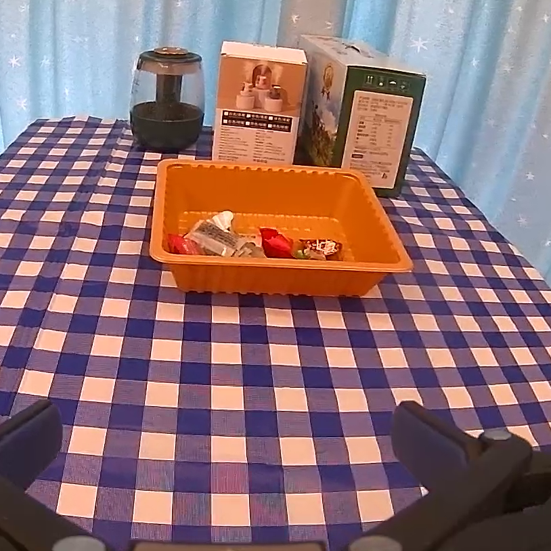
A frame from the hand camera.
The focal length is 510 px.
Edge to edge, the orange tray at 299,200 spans 27.6 centimetres.
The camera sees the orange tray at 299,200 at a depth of 66.9 centimetres.
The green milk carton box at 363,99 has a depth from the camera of 67.0 centimetres.
